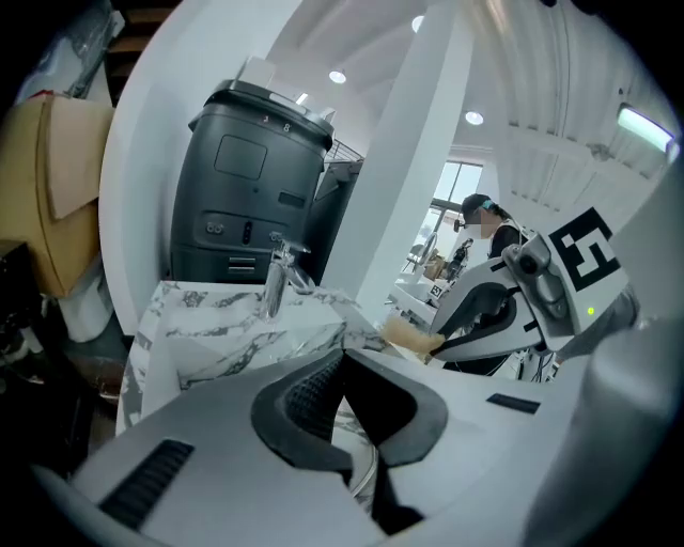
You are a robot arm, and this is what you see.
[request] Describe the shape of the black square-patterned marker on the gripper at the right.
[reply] It is a square marker with a blocky black-and-white pattern inside.
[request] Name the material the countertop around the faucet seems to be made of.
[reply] White marble or marble-look stone
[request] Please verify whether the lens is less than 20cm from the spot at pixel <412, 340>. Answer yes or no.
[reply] yes
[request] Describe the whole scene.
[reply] A gripper with dark-lined jaws is held over a marble-patterned counter with a metal faucet, and a large dark grey machine stands behind it. A second gripper with a black-and-white marker is at the right, near a person wearing a dark cap. The room has white walls and pillars, ceiling lights and a window in the background, with brown boxes at the left.
